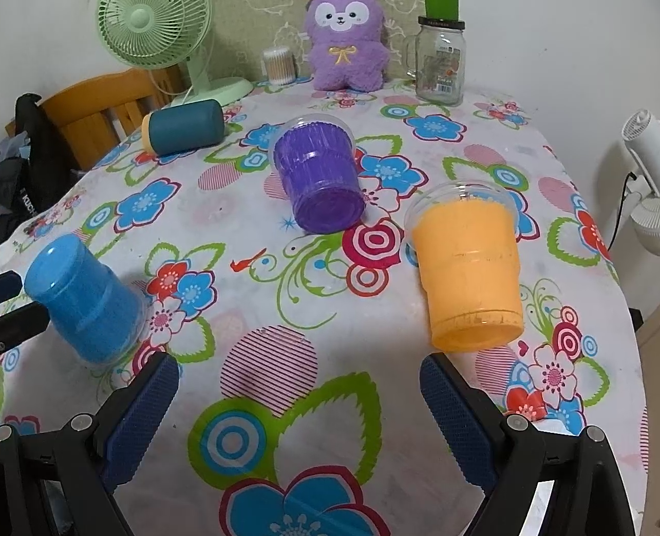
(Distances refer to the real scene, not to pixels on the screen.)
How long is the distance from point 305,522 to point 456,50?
0.54m

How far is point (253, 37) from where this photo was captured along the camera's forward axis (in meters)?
0.51

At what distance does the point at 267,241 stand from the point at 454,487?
0.716 ft

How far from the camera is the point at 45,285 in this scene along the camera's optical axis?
0.13 metres

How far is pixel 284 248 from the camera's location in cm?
24.4

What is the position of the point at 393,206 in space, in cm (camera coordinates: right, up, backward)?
(5.5, 5.3, -26.7)

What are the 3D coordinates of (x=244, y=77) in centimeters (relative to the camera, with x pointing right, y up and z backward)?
(-17.9, 42.0, -58.6)

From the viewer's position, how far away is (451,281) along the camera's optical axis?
6.03 inches

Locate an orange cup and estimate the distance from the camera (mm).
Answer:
[468,271], 149 mm

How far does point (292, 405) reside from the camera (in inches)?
6.48

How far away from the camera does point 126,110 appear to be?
0.64m

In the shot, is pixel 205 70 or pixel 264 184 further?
pixel 205 70

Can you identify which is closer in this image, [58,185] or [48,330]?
[48,330]

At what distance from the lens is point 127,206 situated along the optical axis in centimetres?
31.0

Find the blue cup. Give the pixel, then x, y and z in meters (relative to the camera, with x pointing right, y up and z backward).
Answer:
(88, 300), at (-0.147, -0.020, -0.152)

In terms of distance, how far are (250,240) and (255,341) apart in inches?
3.72

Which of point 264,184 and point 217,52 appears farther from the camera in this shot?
point 217,52

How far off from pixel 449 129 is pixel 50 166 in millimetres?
1069

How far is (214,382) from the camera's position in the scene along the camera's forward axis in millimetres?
174
